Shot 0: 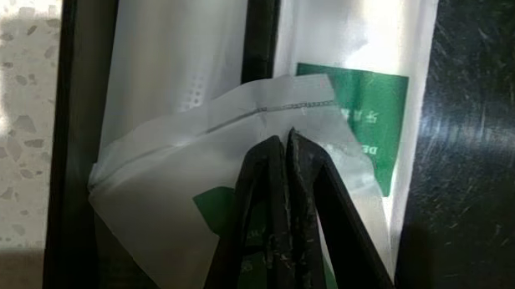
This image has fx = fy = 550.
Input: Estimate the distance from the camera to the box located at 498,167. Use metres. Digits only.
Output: 0.143
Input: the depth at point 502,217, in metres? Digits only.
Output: 0.144
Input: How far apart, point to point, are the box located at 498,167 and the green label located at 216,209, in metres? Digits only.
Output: 0.076
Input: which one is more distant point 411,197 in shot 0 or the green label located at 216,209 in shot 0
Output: point 411,197 in shot 0
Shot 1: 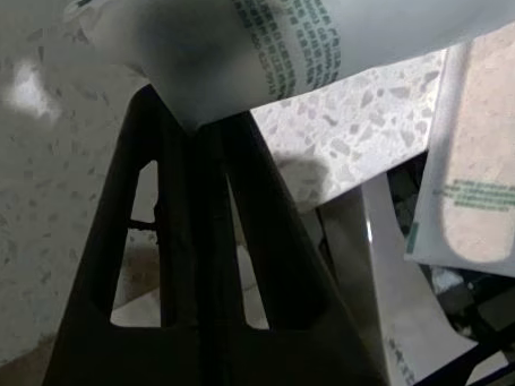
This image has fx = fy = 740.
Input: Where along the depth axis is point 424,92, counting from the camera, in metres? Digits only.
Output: 0.220
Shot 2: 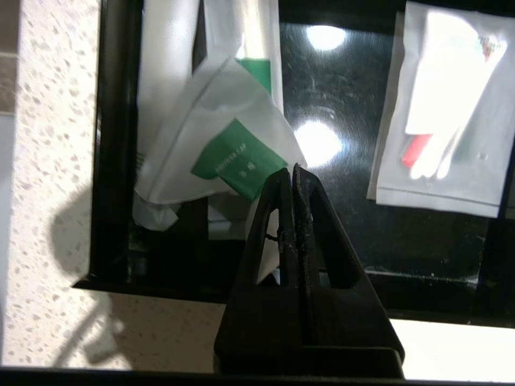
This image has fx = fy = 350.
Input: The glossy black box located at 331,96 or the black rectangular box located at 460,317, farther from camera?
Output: glossy black box
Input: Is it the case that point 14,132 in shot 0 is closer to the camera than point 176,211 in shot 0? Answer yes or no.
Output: No
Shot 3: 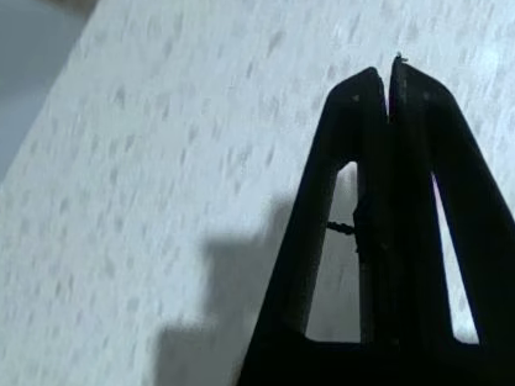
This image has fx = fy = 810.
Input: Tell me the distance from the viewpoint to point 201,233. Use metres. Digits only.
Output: 0.274
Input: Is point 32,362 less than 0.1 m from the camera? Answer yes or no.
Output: No
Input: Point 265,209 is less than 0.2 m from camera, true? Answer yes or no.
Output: No
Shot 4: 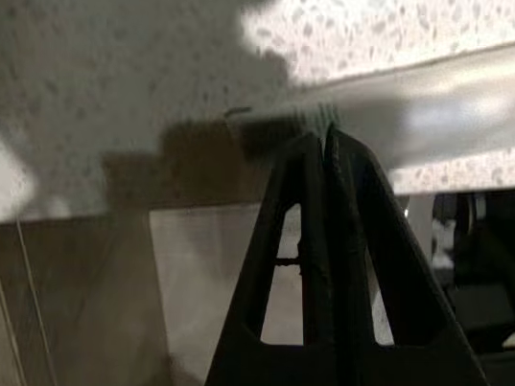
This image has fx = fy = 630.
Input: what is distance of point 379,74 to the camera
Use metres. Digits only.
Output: 0.215
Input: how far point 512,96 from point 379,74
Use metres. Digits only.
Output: 0.045
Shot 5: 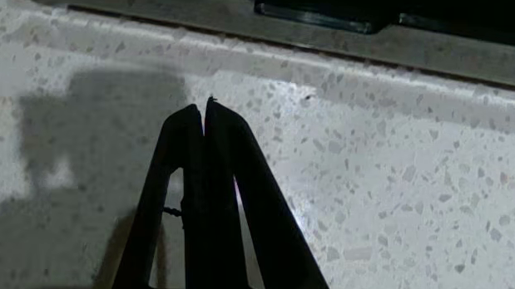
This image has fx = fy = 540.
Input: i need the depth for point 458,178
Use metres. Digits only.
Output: 0.233
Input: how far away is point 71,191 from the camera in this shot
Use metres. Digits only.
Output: 0.214
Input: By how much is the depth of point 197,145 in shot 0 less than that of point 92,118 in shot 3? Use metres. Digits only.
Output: 0.167
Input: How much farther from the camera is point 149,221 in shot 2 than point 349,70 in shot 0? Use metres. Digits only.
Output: 0.043
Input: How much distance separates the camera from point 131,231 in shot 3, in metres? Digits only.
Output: 0.281
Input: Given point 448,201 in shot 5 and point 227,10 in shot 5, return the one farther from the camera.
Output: point 448,201 in shot 5
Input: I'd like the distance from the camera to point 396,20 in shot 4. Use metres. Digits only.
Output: 0.208
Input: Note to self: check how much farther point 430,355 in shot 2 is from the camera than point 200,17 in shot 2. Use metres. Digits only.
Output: 0.036
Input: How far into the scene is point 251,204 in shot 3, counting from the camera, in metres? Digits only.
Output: 0.271
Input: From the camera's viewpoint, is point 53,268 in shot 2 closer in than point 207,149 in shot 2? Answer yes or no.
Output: No
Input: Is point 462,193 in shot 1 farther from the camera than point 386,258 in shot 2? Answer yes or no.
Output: Yes
